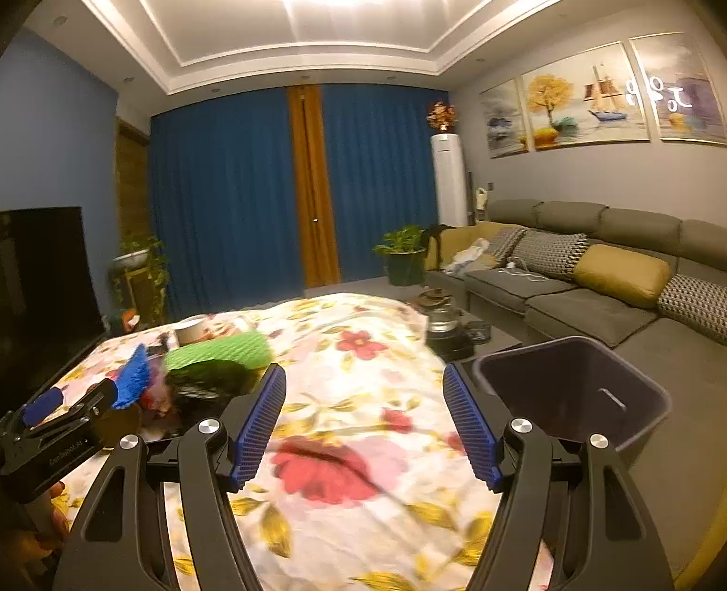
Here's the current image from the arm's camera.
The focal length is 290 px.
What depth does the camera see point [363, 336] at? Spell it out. Forty-two centimetres
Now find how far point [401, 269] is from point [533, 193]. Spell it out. One hundred ninety-one centimetres
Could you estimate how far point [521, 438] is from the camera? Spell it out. Six centimetres
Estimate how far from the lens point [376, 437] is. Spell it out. Twenty-three centimetres
